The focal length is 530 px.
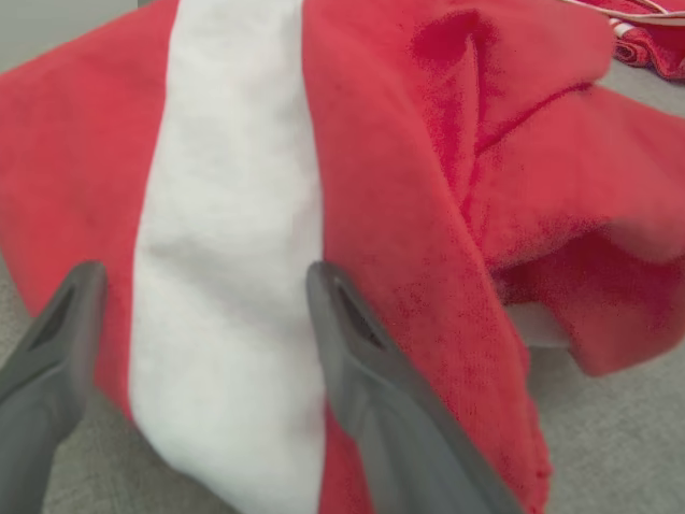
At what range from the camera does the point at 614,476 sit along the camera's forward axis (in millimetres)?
155

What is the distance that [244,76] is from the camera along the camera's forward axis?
123 mm

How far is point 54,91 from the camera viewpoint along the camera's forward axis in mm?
130

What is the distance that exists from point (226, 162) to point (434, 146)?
0.044m

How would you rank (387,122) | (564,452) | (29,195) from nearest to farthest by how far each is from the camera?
(387,122) → (29,195) → (564,452)

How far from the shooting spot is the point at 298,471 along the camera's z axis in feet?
0.330

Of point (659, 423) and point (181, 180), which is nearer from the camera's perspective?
point (181, 180)

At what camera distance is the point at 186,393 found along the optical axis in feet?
0.340

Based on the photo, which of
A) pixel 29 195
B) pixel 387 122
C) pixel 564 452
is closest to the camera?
pixel 387 122

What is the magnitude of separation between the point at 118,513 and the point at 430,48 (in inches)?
4.96

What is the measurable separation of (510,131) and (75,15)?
1.900 feet

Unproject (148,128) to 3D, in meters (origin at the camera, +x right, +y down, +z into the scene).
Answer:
(-0.046, -0.031, 0.120)

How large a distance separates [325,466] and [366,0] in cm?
10.4

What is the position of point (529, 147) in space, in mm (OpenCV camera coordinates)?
(37, -22, 116)

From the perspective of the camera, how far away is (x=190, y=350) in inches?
4.17

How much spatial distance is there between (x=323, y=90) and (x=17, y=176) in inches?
3.37

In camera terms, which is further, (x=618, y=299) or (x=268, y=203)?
(x=618, y=299)

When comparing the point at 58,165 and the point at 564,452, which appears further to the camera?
the point at 564,452

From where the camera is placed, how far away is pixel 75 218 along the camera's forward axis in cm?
11.9

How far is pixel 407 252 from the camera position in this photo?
0.340ft

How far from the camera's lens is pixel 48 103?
130 mm

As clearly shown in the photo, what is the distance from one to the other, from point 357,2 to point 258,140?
4.2 cm

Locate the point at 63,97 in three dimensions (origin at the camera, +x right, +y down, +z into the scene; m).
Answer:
(-0.074, -0.043, 0.129)
